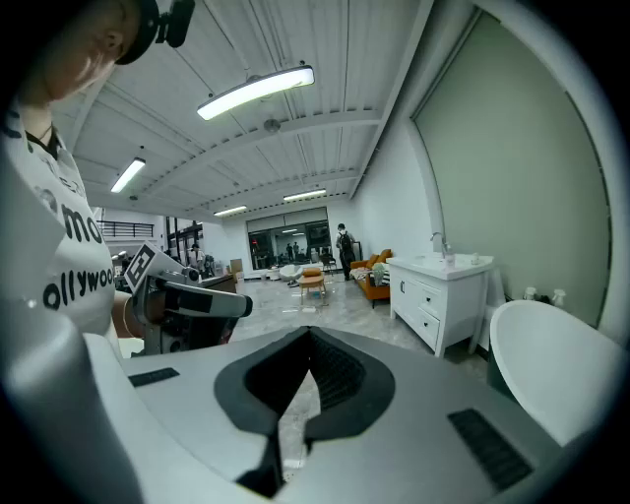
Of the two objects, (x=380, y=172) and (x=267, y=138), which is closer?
(x=267, y=138)

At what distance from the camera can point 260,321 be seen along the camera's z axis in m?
2.152

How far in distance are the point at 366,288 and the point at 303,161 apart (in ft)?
9.328

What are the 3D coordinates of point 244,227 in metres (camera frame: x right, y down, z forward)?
(-2.284, -0.869, 4.644)

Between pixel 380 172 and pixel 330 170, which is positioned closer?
pixel 380 172

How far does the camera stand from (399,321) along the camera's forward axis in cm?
163.2

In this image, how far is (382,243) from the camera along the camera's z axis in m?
3.020

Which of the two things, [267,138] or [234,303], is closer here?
[234,303]

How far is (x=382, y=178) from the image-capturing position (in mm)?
2484

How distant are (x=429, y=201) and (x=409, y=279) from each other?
952 mm

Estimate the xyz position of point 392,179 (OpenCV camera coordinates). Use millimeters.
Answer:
(1293, -1220, 2120)

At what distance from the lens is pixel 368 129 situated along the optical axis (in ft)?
6.567

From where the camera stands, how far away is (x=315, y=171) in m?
3.448

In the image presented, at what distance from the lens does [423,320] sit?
3.337ft

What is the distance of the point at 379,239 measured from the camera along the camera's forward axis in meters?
3.158

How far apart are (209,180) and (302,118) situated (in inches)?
96.88

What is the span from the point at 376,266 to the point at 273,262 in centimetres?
344.1

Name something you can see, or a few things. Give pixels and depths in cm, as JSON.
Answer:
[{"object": "cabinet", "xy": [435, 294], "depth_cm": 87.3}]
